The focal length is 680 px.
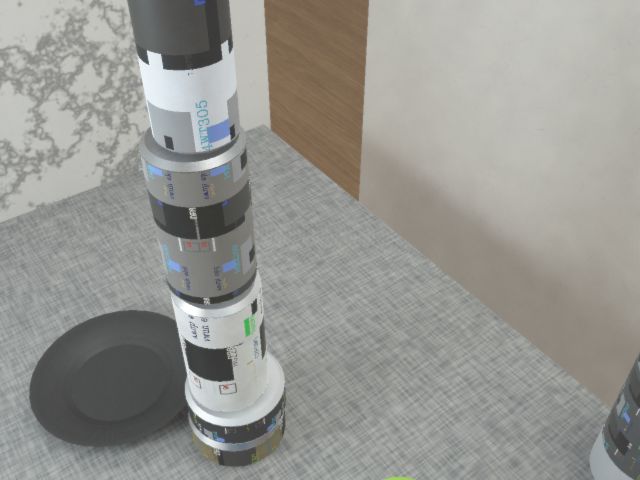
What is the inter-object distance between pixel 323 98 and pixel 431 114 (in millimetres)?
1680

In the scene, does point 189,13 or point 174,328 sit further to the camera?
point 174,328

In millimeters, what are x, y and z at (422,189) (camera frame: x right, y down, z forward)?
(166, -82, 1105)

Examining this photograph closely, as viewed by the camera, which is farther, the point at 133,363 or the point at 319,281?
the point at 319,281

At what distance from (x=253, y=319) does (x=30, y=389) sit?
0.894 ft

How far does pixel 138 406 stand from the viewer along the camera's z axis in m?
0.64

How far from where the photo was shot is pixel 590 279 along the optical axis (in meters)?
0.88

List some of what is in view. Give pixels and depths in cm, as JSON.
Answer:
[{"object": "plate", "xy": [110, 379], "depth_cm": 66.2}]

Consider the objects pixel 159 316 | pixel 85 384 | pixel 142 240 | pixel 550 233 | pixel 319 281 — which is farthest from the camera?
pixel 550 233

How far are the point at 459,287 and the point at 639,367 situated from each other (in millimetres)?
270

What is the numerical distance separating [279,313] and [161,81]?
1.312 ft

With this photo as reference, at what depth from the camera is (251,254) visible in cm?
47.4

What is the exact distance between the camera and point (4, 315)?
2.392 ft

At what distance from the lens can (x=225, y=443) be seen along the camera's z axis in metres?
0.57

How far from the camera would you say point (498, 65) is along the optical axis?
0.87m

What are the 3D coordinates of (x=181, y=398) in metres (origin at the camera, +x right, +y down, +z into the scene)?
(-0.128, 0.147, 0.633)

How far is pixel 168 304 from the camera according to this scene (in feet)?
2.43

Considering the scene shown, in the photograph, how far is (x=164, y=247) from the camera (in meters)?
0.45
